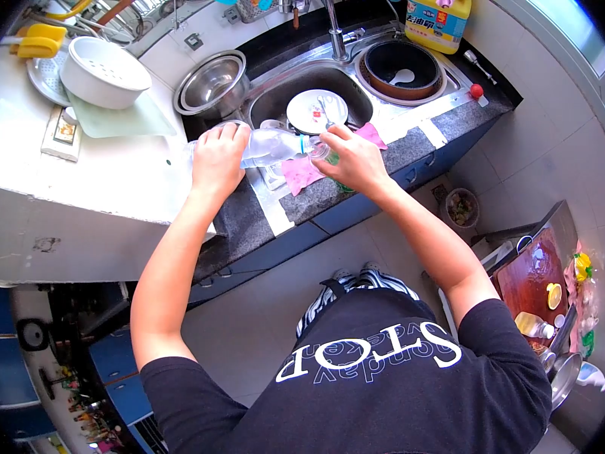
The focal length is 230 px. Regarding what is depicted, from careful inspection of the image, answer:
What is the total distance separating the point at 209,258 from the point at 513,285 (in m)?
0.832

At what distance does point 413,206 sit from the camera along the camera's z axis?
0.314 meters

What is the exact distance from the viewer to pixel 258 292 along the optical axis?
1.162 metres

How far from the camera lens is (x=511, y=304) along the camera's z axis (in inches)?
15.28

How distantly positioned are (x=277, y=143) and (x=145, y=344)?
1.102 feet

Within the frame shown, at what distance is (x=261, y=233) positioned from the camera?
1.947 ft

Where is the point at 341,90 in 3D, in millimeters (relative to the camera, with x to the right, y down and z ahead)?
(139, -492, 731)

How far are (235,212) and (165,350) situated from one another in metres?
0.448

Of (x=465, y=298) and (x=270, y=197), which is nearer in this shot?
(x=465, y=298)

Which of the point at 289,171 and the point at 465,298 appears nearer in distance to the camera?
the point at 465,298

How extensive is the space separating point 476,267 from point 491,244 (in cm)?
99.3

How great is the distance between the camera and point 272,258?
4.193 feet

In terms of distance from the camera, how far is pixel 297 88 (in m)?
0.722

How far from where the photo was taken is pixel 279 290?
115.5cm

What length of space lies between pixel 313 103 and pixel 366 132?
0.267 metres

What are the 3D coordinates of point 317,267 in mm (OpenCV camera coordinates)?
(84, 222, 1267)

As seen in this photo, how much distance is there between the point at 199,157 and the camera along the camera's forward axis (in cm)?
30.9

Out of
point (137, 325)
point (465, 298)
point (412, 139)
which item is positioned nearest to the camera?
point (137, 325)

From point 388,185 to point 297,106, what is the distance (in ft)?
1.729

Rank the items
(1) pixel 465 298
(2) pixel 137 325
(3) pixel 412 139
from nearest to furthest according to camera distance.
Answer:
(2) pixel 137 325 < (1) pixel 465 298 < (3) pixel 412 139

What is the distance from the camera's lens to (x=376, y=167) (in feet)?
1.072

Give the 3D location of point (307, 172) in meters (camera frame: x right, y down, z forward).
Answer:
(0.012, -0.139, 0.582)
